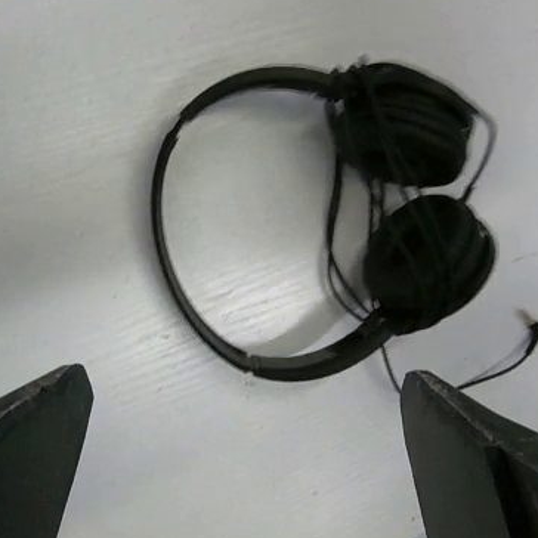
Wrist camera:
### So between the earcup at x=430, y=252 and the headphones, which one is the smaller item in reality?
earcup

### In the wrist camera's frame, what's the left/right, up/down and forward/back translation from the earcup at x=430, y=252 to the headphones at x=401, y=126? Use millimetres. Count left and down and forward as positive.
[20, -57, -20]

